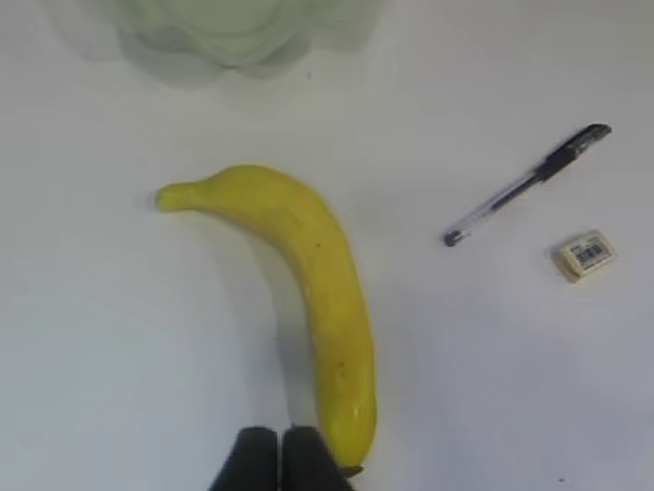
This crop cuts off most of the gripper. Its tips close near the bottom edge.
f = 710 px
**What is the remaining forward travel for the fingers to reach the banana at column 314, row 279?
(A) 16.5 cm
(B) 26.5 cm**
(B) 26.5 cm

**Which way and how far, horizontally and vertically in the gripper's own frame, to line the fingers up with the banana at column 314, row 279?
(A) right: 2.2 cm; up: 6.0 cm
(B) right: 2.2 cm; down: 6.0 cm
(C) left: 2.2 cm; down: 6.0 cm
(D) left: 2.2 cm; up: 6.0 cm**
(B) right: 2.2 cm; down: 6.0 cm

